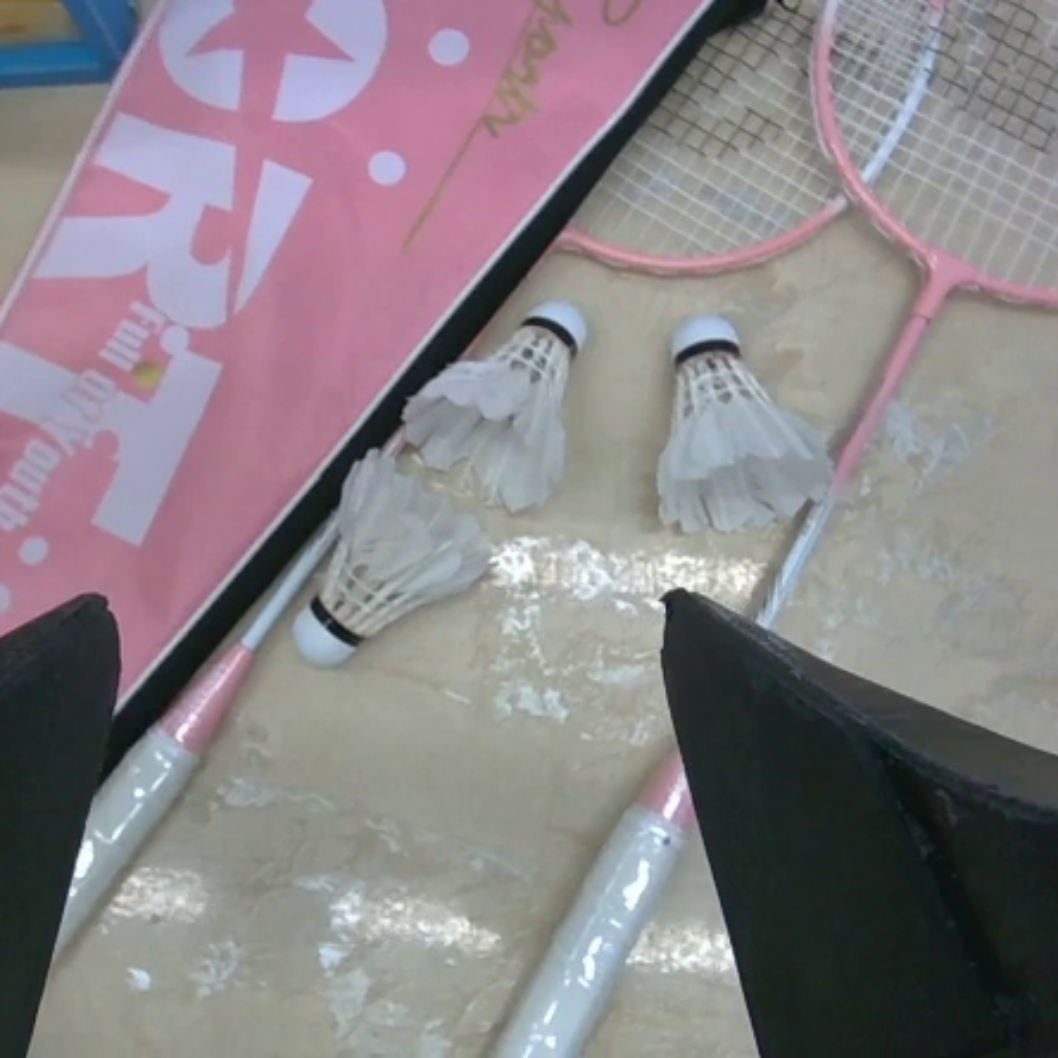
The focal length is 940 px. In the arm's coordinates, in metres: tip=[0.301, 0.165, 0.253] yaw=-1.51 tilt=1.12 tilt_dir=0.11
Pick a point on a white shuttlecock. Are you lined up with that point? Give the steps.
White shuttlecock: at (502, 405)
Going straight down, the gripper lands at: (454, 685)
Gap right in the image ~ 0.022 m
Gap up in the image ~ 0.096 m
Image right, in the arm's axes = (cos(yaw), sin(yaw)) = (cos(-1.51), sin(-1.51)) = (0.061, -0.998)
Image up, in the arm's axes = (-sin(yaw), cos(yaw)) = (0.998, 0.061)
Move = gap right * image right + gap up * image up = 0.022 * (0.061, -0.998) + 0.096 * (0.998, 0.061) = (0.097, -0.016) m
New position = tip + move = (0.301, 0.165) + (0.097, -0.016) = (0.398, 0.149) m
Distance to move = sqrt(0.097**2 + (-0.016)**2) = 0.098 m
Lined up (within 0.02 m)? 0.098 >= 0.02, so no
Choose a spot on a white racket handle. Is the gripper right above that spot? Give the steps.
White racket handle: at (559, 1009)
Going straight down, the gripper lands at: (454, 685)
Gap right in the image ~ 0.037 m
Gap up in the image ~ -0.116 m
Image right, in the arm's axes = (cos(yaw), sin(yaw)) = (cos(-1.51), sin(-1.51)) = (0.061, -0.998)
Image up, in the arm's axes = (-sin(yaw), cos(yaw)) = (0.998, 0.061)
Move = gap right * image right + gap up * image up = 0.037 * (0.061, -0.998) + (-0.116) * (0.998, 0.061) = (-0.114, -0.044) m
New position = tip + move = (0.301, 0.165) + (-0.114, -0.044) = (0.187, 0.121) m
Distance to move = sqrt((-0.114)**2 + (-0.044)**2) = 0.122 m
Lined up (within 0.02 m)? 0.122 >= 0.02, so no
